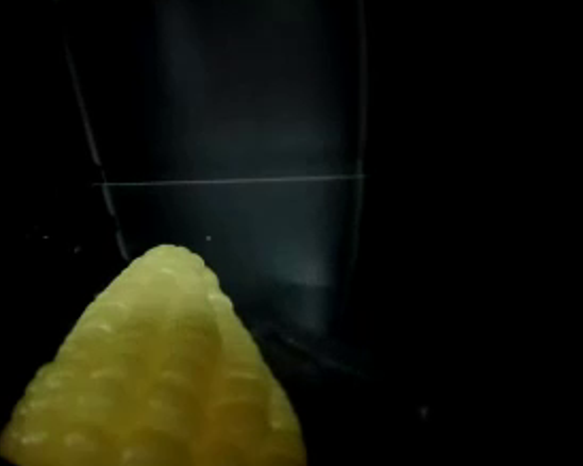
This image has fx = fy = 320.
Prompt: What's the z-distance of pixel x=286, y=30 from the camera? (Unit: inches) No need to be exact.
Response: about 9 in

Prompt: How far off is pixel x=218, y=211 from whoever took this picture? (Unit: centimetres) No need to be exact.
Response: about 33 cm

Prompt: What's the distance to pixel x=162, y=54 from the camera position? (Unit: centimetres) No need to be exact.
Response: about 24 cm

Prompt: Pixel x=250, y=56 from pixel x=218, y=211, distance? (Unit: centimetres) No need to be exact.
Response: about 16 cm

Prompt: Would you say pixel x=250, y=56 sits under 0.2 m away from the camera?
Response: no

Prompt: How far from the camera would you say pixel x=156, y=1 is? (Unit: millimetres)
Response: about 218 mm

